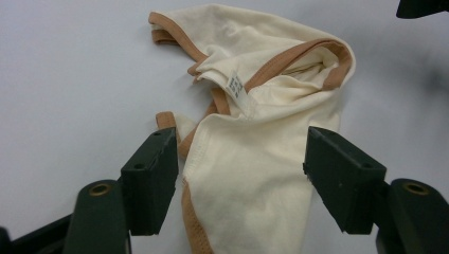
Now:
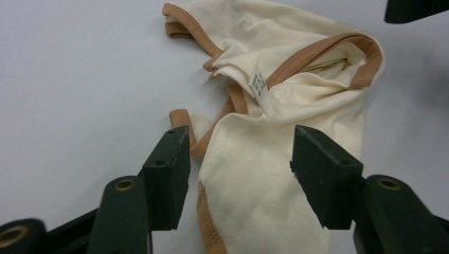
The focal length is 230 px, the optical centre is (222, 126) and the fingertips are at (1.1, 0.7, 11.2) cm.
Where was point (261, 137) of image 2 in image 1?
[240, 135]
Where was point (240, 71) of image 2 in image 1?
[222, 75]
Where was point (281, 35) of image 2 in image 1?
[261, 41]
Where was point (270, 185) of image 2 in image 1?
[248, 179]
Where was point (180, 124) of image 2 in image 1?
[165, 126]
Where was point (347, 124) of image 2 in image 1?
[323, 122]
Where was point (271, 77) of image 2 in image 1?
[251, 80]
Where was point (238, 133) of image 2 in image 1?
[219, 133]
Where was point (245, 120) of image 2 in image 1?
[224, 119]
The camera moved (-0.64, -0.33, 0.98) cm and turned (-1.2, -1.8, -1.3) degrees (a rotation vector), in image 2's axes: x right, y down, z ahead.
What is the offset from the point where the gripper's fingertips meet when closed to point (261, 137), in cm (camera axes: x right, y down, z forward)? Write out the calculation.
Match in image 1: (240, 135)
Lens distortion: small
With the camera's turn undone = (240, 135) rotated by (1.2, 1.8, 1.3) degrees = (247, 131)
Parallax in x = 247 - 261 = -14 px
Pixels from centre = 247 - 222 = 25 px
Depth = (focal length · move right - pixels from centre · move ahead) / parallax = (230 · (-0.64) - 25 · 0.98) / (-14) = (-147.2 - 24.5) / (-14) = -171.7 / (-14) = 12.3 cm
Right of the camera = (x - centre x) · depth / focal length = (261 - 222) · 12.3 / 230 = 2.1 cm
Down from the camera = (y - centre y) · depth / focal length = (137 - 126) · 12.3 / 230 = 0.6 cm
From the fingertips = (right, down, depth) - fingertips = (2.1, 0.6, 12.3) - (1.1, 0.7, 11.2) = (1.0, -0.1, 1.1) cm
Between the fingers? maybe
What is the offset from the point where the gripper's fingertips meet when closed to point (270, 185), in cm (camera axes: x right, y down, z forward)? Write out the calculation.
Match in image 1: (248, 179)
Lens distortion: small
With the camera's turn undone = (248, 179) rotated by (1.2, 1.8, 1.3) degrees = (254, 175)
Parallax in x = 254 - 270 = -16 px
Pixels from centre = 254 - 222 = 32 px
Depth = (focal length · move right - pixels from centre · move ahead) / parallax = (230 · (-0.64) - 32 · 0.98) / (-16) = (-147.2 - 31.36) / (-16) = -178.56 / (-16) = 11.2 cm
Right of the camera = (x - centre x) · depth / focal length = (270 - 222) · 11.2 / 230 = 2.3 cm
Down from the camera = (y - centre y) · depth / focal length = (185 - 126) · 11.2 / 230 = 2.9 cm
From the fingertips = (right, down, depth) - fingertips = (2.3, 2.9, 11.2) - (1.1, 0.7, 11.2) = (1.2, 2.2, 0.0) cm
Between the fingers? no
